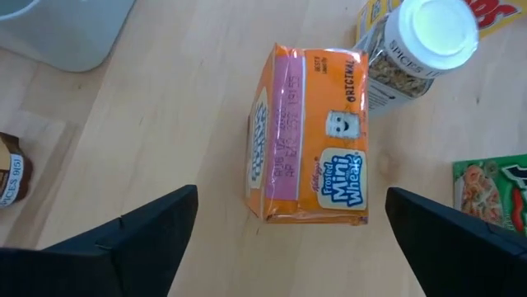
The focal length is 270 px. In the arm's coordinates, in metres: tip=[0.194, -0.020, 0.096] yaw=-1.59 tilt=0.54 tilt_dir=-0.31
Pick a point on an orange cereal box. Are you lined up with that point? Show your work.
Orange cereal box: pixel (306, 185)
Where the gripper would land: (290, 197)
Gap right in the picture: about 0.002 m
Gap up in the picture: about 0.005 m
Picture right, in the arm's axes = (cos(yaw), sin(yaw)) = (cos(-1.59), sin(-1.59)) = (-0.019, -1.000)
Picture up, in the arm's axes = (-sin(yaw), cos(yaw)) = (1.000, -0.019)
Move = gap right * picture right + gap up * picture up = 0.002 * (-0.019, -1.000) + 0.005 * (1.000, -0.019) = (0.005, -0.002) m
Target = tip + move = (0.194, -0.020) + (0.005, -0.002) = (0.199, -0.022) m
Length of the move = sqrt(0.005^2 + (-0.002)^2) = 0.005 m
Lined up (within 0.02 m)? 0.005 < 0.02, so yes
